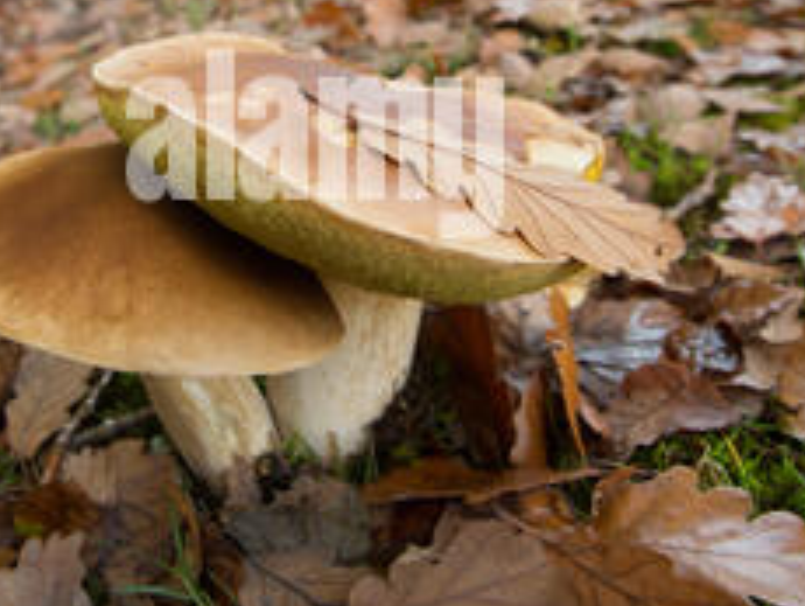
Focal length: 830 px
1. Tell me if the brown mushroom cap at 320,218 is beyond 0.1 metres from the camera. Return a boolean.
True
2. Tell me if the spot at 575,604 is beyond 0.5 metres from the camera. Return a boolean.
False
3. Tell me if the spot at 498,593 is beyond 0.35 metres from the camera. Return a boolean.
False
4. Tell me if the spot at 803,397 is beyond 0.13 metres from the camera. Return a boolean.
True
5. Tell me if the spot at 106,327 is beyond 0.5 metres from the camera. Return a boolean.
False
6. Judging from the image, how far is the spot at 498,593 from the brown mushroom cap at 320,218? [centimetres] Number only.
11.0
